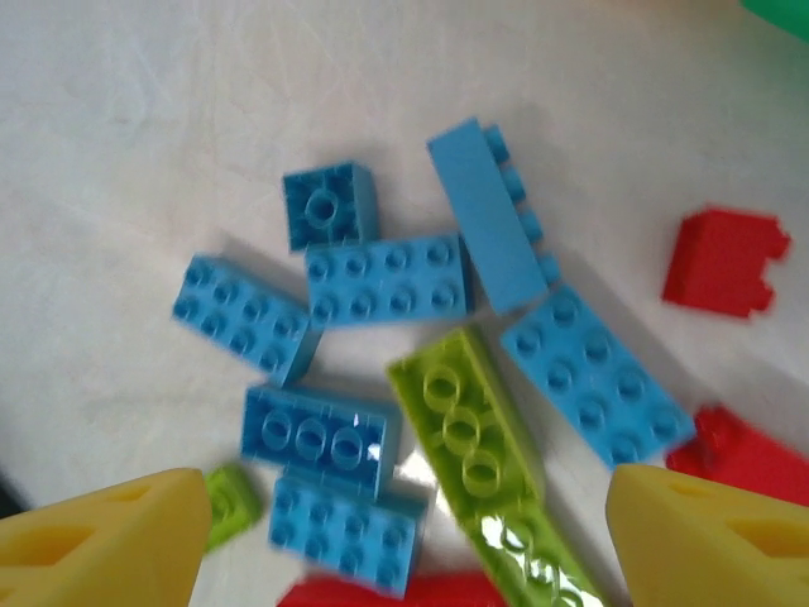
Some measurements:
Question: Pushing the blue brick at (x=565, y=350) from its left side in the image, would it travel toward the middle or the edge of the photo?
Answer: the edge

Question: If someone named the wrong side of the blue lego at (x=484, y=190) for the small red block at (x=726, y=247) from the camera's view, which side would the error say: left or right?
Answer: left

Question: Looking at this photo, which side of the small red block at (x=726, y=247) holds the blue brick at (x=565, y=350), left or right?
Answer: left

Question: Would the blue lego at (x=484, y=190) have a bigger row number than the blue brick at (x=565, y=350) in an image array where row 0 is the top?
Answer: no

Question: After a quarter turn clockwise of the image, which of the blue brick at (x=565, y=350) or the small red block at (x=726, y=247) lies closer to the left edge?
Answer: the blue brick

